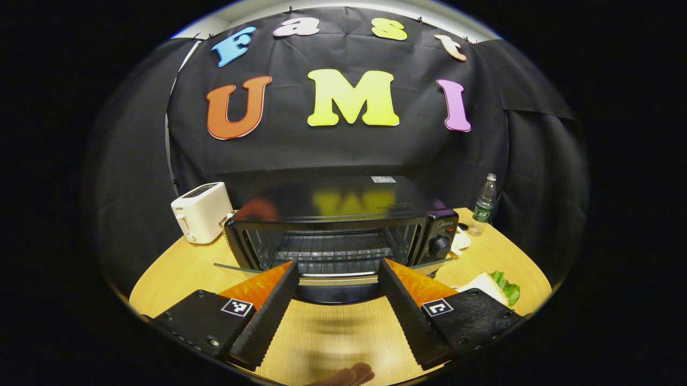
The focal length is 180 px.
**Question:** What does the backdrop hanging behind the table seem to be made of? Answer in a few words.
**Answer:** Black fabric

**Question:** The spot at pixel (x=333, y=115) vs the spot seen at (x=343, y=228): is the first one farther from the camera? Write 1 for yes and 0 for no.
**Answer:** 1

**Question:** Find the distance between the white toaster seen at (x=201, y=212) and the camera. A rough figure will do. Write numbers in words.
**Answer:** Three hundred forty millimetres.

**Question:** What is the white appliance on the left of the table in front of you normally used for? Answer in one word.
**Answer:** Toasting

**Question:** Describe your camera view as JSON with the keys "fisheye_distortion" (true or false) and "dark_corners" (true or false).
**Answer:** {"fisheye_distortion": true, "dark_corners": true}

